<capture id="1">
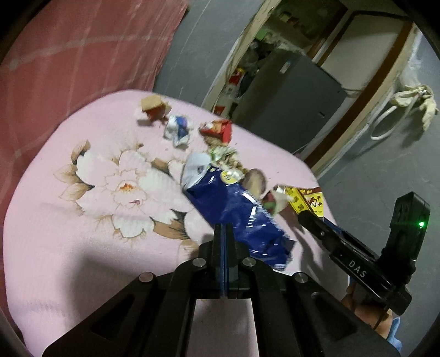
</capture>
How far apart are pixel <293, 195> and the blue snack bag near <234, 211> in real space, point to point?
The Euclidean distance from pixel <293, 195> to the blue snack bag near <234, 211> measures 3.3 in.
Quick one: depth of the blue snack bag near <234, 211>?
The distance from the camera to the blue snack bag near <234, 211> is 5.5 in.
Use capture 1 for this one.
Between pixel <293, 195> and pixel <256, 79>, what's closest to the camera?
Between pixel <293, 195> and pixel <256, 79>, the one closer to the camera is pixel <293, 195>.
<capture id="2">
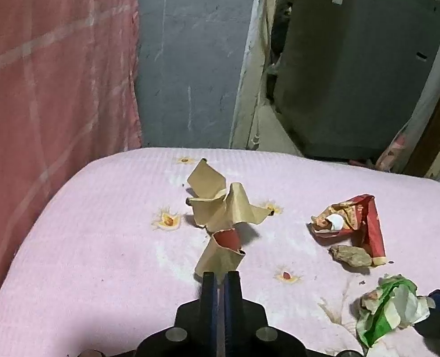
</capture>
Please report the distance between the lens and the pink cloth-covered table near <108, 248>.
Relative to the camera, the pink cloth-covered table near <108, 248> sits at a depth of 5.3 in.
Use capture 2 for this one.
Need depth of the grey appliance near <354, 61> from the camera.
Judging by eye, the grey appliance near <354, 61> is 32.7 in from the camera.
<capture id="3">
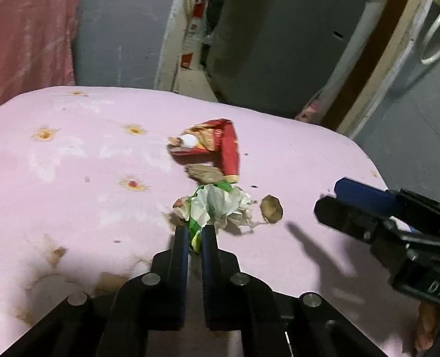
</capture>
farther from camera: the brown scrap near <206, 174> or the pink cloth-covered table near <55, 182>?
Between the brown scrap near <206, 174> and the pink cloth-covered table near <55, 182>, the object deeper in the scene is the brown scrap.
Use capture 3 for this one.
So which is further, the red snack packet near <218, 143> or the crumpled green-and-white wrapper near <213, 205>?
Of the pair the red snack packet near <218, 143> and the crumpled green-and-white wrapper near <213, 205>, the one farther out is the red snack packet.
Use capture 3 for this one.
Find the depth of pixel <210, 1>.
Pixel <210, 1> is at a depth of 45.2 in.
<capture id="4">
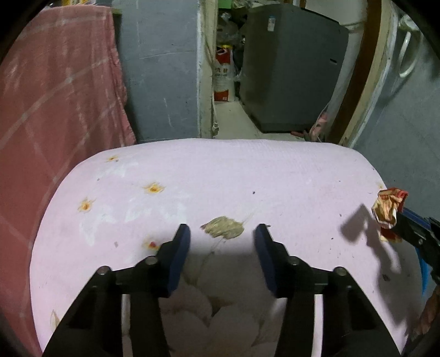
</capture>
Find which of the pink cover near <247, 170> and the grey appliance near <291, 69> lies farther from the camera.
Between the grey appliance near <291, 69> and the pink cover near <247, 170>, the one that lies farther from the camera is the grey appliance.
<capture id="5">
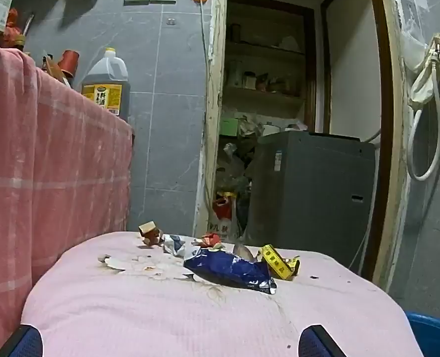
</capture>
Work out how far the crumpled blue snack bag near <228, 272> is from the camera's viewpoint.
Seen from the camera, the crumpled blue snack bag near <228, 272> lies at a depth of 13.1 in.
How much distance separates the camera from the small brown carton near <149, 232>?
In this image, the depth of the small brown carton near <149, 232> is roughly 17.6 in.
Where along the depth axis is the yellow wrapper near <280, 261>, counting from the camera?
The z-distance from the camera to the yellow wrapper near <280, 261> is 15.5 in.
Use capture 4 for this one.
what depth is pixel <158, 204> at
The distance between the lens and pixel <158, 204> is 5.0 in.
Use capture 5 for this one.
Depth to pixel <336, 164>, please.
The range from the camera to pixel <336, 164> is 53.0 in.
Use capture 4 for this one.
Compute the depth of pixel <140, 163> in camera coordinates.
Measured from the camera, pixel <140, 163> is 6.0 in away.
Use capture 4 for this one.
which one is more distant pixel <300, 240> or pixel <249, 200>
Between pixel <300, 240> and pixel <249, 200>, the object deeper in the scene is pixel <249, 200>.
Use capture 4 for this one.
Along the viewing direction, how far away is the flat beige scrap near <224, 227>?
The depth of the flat beige scrap near <224, 227> is 4.9 in.
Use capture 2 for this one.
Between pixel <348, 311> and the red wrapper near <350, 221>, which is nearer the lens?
Between pixel <348, 311> and the red wrapper near <350, 221>, the nearer to the camera turns out to be pixel <348, 311>.
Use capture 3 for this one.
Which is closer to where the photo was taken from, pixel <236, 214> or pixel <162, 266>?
Comparing pixel <236, 214> with pixel <162, 266>, the nearer to the camera is pixel <162, 266>.
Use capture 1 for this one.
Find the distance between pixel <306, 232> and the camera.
The z-distance from the camera to pixel <306, 232> is 7.8 in.
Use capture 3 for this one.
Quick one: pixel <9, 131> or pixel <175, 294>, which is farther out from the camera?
Comparing pixel <175, 294> with pixel <9, 131>, the object at greater depth is pixel <9, 131>.
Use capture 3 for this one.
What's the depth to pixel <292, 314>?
The picture puts pixel <292, 314> at a depth of 2.7 in.
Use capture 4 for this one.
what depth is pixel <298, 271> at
The distance between the camera and pixel <298, 271> comes out to 2.6 in.
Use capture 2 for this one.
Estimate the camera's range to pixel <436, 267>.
Pixel <436, 267> lies at roughly 6.2 in from the camera.
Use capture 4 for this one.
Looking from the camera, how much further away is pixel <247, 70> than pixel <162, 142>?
How much farther pixel <247, 70> is than pixel <162, 142> from the camera: 31.4 in.
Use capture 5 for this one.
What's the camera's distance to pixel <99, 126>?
Pixel <99, 126> appears at a camera distance of 20.5 in.
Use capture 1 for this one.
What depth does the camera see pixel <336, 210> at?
Judging by eye, pixel <336, 210> is 31.1 in from the camera.
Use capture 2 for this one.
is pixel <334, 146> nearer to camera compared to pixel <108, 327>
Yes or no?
No
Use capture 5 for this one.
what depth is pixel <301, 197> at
The camera is separated from pixel <301, 197> by 52.1 in.
